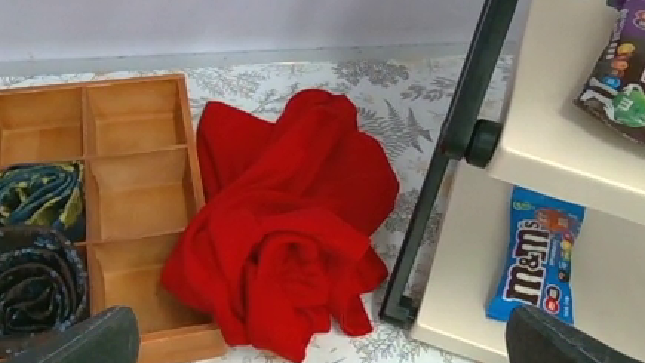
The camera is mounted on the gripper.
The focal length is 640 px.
the blue candy bag seen at (x=534, y=277) left-right relation to gripper = right
remaining stroke from the gripper tips to the blue candy bag seen at (x=534, y=277) (m) = 0.213
